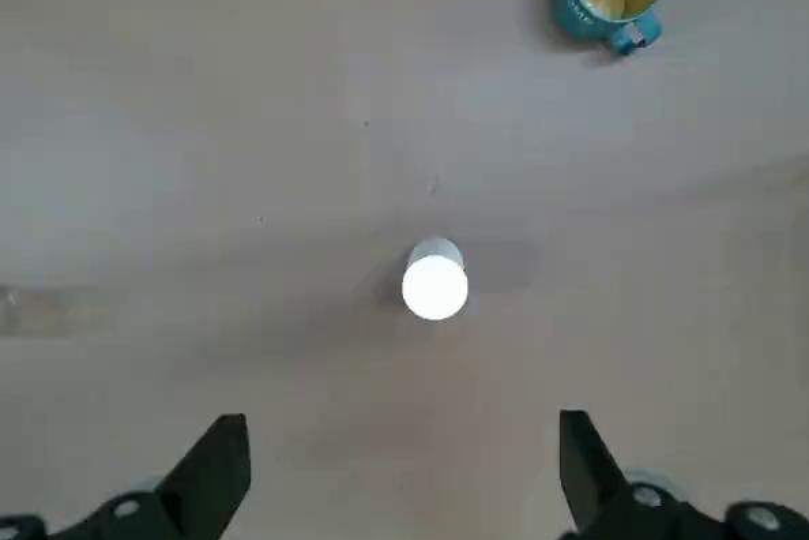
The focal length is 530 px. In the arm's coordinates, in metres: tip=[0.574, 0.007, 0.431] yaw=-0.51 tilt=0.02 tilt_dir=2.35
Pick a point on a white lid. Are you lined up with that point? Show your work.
White lid: at (433, 281)
Spot straight below the gripper: (436, 250)
Gap right in the picture ≈ -0.001 m
Gap up in the picture ≈ -0.022 m
Picture right, in the arm's axes = (cos(yaw), sin(yaw)) = (cos(-0.51), sin(-0.51)) = (0.873, -0.488)
Picture up, in the arm's axes = (-sin(yaw), cos(yaw)) = (0.488, 0.873)
Move = gap right * picture right + gap up * picture up = -0.001 * (0.873, -0.488) + (-0.022) * (0.488, 0.873) = (-0.012, -0.019) m
Target = tip + move = (0.574, 0.007) + (-0.012, -0.019) = (0.562, -0.012) m
Length of the move = sqrt((-0.012)^2 + (-0.019)^2) = 0.022 m
Lined up (within 0.02 m)? 0.022 >= 0.02, so no
